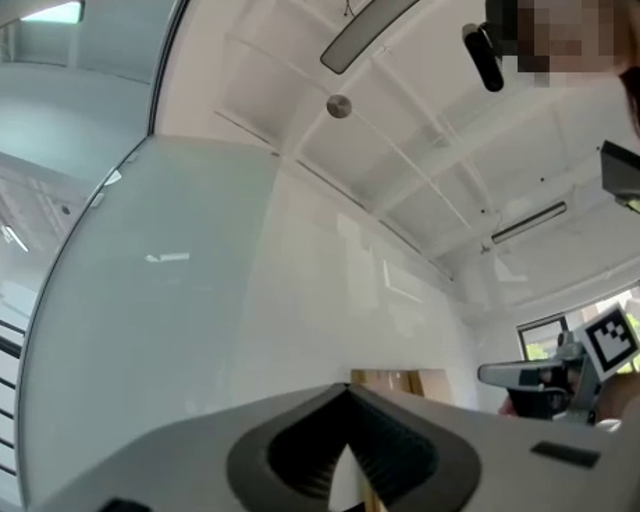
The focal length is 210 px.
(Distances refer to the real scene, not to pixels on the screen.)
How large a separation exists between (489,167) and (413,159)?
106.1cm

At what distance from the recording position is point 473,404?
234.3 centimetres

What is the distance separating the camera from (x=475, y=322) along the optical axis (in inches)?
131.62

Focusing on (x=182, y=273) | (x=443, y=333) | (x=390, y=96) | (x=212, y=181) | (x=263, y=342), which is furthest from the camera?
(x=443, y=333)

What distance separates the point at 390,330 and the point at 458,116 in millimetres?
2591

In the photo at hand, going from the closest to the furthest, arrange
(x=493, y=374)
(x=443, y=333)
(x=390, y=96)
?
1. (x=493, y=374)
2. (x=390, y=96)
3. (x=443, y=333)

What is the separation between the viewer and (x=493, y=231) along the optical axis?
2.718 metres

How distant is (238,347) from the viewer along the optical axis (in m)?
1.214

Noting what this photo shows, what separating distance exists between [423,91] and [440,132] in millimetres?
530

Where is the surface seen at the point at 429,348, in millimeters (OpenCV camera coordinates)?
(1369, 1164, 2259)

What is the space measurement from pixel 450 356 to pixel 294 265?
260.5 centimetres

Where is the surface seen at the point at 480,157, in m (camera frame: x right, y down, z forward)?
(2.006, -1.337, 2.144)

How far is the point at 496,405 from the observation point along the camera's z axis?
2.324 meters

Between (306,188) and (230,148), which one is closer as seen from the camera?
(230,148)

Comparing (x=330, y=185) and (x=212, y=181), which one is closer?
(x=212, y=181)

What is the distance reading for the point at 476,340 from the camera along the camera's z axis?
325.4 centimetres

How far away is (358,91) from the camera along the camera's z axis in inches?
76.25

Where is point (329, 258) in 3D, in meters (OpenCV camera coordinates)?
(0.086, 0.019, 2.045)

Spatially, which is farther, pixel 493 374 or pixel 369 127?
pixel 369 127

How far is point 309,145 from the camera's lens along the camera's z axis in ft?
8.301

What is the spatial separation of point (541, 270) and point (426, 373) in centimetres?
322.8

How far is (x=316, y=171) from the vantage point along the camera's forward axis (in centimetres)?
270.9

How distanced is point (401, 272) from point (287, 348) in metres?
1.925
